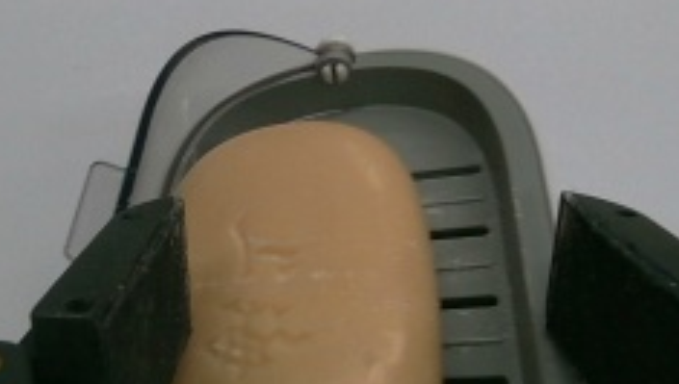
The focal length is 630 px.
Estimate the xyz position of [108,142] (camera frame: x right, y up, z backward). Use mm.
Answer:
(-73, 15, -194)

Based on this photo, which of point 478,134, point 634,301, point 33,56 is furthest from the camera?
point 33,56

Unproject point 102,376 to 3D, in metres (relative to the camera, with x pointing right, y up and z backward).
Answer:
(-0.025, -0.020, -0.064)

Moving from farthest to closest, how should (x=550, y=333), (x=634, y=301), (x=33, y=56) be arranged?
(x=33, y=56)
(x=550, y=333)
(x=634, y=301)

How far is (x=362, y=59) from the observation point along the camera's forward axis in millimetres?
151

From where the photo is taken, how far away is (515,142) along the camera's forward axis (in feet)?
0.423

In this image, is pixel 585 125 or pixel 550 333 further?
pixel 585 125

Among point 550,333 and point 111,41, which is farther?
point 111,41

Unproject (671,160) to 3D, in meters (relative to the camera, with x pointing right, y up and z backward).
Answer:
(0.105, 0.010, -0.205)

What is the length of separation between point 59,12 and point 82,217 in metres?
0.095

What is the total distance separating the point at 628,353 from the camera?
80 mm

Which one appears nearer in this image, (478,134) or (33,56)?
(478,134)

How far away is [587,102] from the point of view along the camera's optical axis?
21.7 centimetres

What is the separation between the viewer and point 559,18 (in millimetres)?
242

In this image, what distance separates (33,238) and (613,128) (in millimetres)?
184

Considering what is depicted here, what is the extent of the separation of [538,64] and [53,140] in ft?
0.546

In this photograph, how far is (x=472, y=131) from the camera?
141 mm

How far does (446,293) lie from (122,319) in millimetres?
74

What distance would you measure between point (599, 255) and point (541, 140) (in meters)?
0.125

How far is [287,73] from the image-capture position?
0.150 m

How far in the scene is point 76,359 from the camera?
6.4cm

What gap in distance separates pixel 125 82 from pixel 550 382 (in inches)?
6.52

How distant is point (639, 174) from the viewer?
200 mm
